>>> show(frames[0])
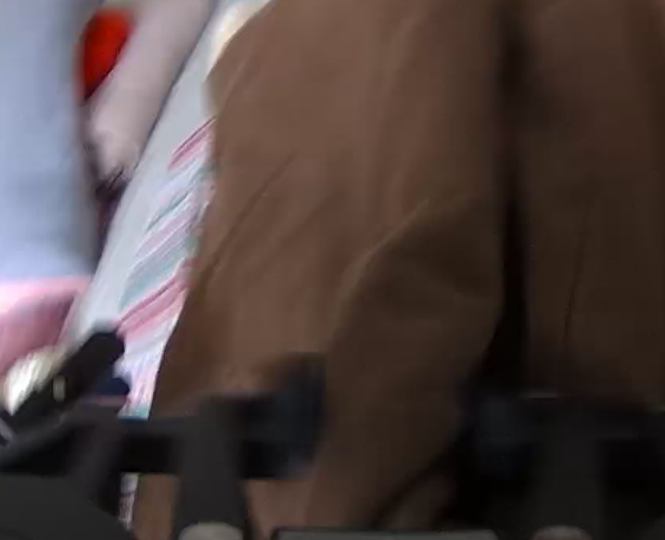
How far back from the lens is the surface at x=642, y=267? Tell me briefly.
11.2 cm from the camera.
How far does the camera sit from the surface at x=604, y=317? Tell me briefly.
Roughly 11.2 cm from the viewpoint.
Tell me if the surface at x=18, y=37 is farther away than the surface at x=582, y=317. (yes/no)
yes
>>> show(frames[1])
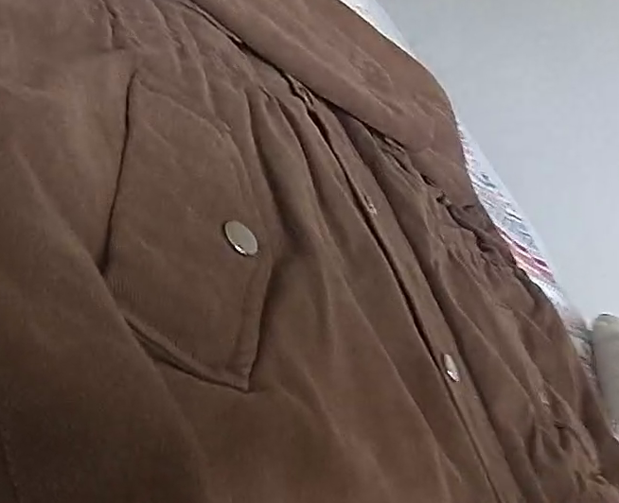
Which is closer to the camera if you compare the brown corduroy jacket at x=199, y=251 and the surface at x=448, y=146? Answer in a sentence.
The brown corduroy jacket at x=199, y=251 is closer to the camera.
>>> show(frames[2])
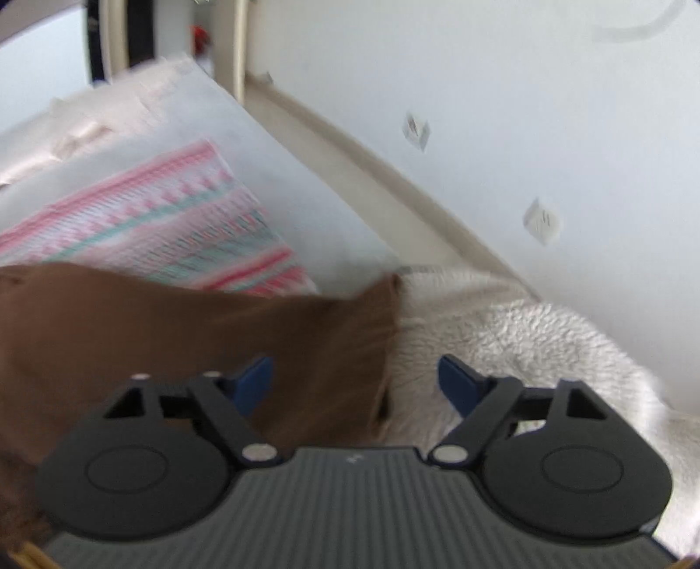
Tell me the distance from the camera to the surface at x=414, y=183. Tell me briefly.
103.5 cm.
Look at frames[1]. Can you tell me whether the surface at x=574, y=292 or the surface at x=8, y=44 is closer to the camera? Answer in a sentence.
The surface at x=8, y=44 sits closer.
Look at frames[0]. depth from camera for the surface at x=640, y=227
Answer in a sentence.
The depth is 11.4 cm.
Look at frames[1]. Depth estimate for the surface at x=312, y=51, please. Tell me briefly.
48.8 cm from the camera.
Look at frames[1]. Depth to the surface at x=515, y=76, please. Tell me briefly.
184.7 cm or so.
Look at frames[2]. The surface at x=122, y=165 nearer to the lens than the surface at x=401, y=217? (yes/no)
yes
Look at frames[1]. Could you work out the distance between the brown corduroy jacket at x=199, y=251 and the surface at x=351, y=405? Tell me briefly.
About 7.4 cm.
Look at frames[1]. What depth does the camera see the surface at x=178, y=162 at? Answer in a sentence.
The camera is 24.9 cm from the surface at x=178, y=162.
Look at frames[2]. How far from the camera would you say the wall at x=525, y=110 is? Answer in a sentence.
The camera is 63.4 cm from the wall at x=525, y=110.
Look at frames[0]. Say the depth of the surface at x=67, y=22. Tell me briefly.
107.0 cm, roughly.
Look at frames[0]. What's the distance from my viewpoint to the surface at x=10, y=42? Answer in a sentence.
That's 102.6 cm.
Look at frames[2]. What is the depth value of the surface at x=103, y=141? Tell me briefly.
Close to 43.4 cm.
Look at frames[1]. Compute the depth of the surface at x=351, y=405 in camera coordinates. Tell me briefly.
About 24.0 cm from the camera.
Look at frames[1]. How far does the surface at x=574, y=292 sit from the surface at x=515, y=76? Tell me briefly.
approx 63.2 cm
